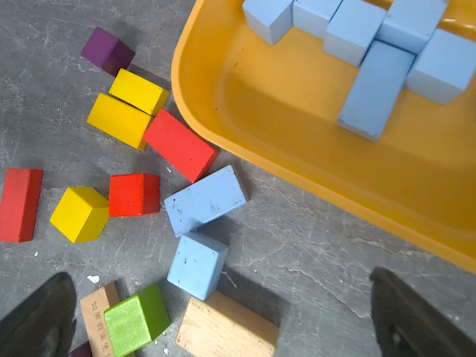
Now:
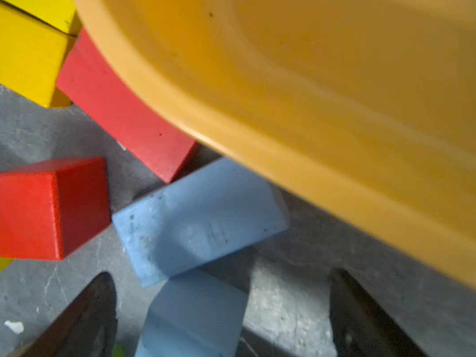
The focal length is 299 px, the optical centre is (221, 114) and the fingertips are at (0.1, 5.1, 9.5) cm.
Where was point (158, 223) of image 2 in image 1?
[186, 202]
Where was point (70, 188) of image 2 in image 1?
[148, 184]
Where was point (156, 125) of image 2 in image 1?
[190, 154]
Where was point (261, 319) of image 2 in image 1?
[234, 260]
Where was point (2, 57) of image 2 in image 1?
[116, 124]
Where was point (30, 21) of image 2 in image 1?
[133, 108]
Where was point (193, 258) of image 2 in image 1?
[202, 219]
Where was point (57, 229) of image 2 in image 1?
[142, 202]
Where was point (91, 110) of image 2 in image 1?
[159, 149]
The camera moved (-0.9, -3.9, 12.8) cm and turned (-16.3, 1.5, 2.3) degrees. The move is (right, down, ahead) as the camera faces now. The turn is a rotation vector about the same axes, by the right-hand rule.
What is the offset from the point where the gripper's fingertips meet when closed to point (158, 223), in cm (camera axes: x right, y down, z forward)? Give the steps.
Same point in image 1: (186, 202)
Lens distortion: small
Without the rotation = (186, 202) rotated by (16.3, -1.5, -2.3) degrees = (181, 116)
Disparity in y = 116 - 223 = -107 px
Pixels from centre = 116 - 114 = 2 px
Depth = (focal length * move down - pixels from centre * move ahead) / disparity = (299 * (-3.9) - 2 * 12.8) / (-107) = (-1166.1 - 25.6) / (-107) = -1191.7 / (-107) = 11.1 cm
Right of the camera ~ -2.4 cm
Down from the camera ~ 3.8 cm
From the fingertips = (right, down, depth) - fingertips = (-2.4, 3.8, 11.1) - (0.1, 5.1, 9.5) = (-2.5, -1.3, 1.6) cm
Would the fingertips close on that exact spot? no
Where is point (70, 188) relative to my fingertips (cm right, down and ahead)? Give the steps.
Same point in image 1: (148, 184)
Lens distortion: small
Without the rotation = (148, 184) rotated by (16.3, -1.5, -2.3) degrees = (143, 101)
Disparity in y = 101 - 188 = -87 px
Pixels from centre = 101 - 114 = -13 px
Depth = (focal length * move down - pixels from centre * move ahead) / disparity = (299 * (-3.9) - (-13) * 12.8) / (-87) = (-1166.1 - (-166.4)) / (-87) = -999.7 / (-87) = 11.5 cm
Right of the camera ~ -5.8 cm
Down from the camera ~ 2.6 cm
From the fingertips = (right, down, depth) - fingertips = (-5.8, 2.6, 11.5) - (0.1, 5.1, 9.5) = (-5.9, -2.5, 2.0) cm
Would the fingertips close on that exact spot? no
